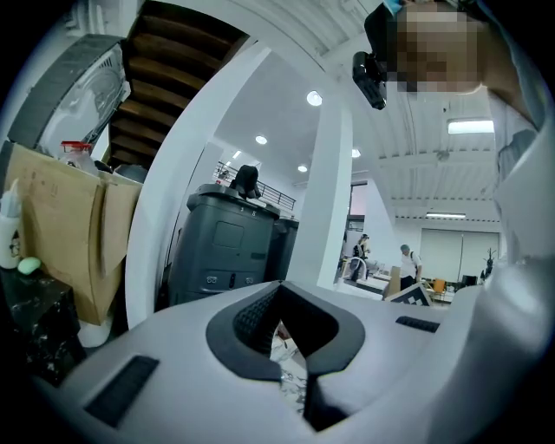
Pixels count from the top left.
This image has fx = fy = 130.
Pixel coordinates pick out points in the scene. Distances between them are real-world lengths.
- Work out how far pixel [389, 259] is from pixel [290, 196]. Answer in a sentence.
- I'd say 5.80 m.
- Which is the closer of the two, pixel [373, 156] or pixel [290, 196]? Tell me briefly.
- Pixel [373, 156], I think.
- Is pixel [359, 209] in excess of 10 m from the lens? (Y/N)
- N
